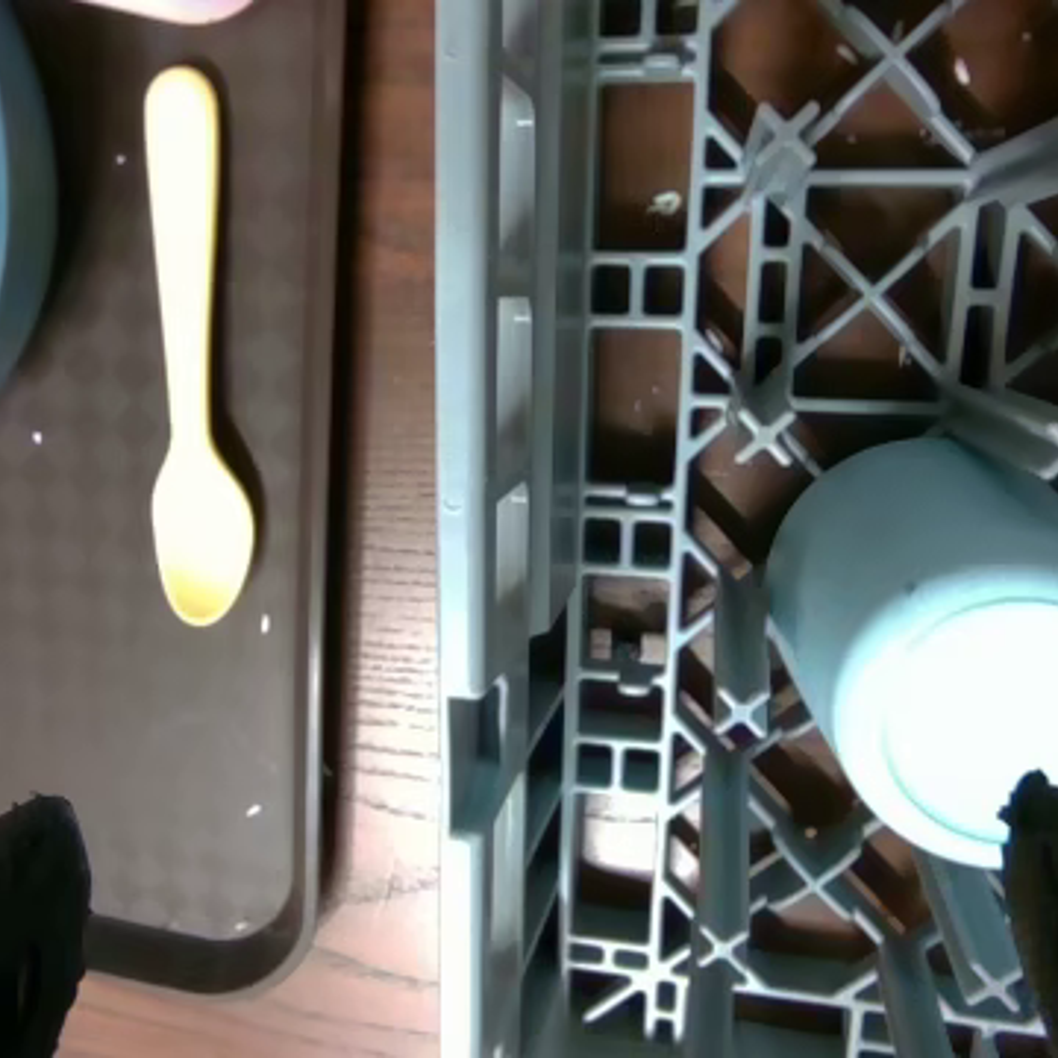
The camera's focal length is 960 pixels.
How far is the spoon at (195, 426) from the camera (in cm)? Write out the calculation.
True span ≈ 15.9 cm
Edges: (164, 72), (212, 620)
Span in pixels = √((212 - 164)² + (620 - 72)²) = 550 px
Depth = focal length · true span / span in pixels = 960 · 15.9 / 550 = 27.8 cm
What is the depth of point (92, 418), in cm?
29.8
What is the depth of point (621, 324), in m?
0.249
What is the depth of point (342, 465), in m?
0.286
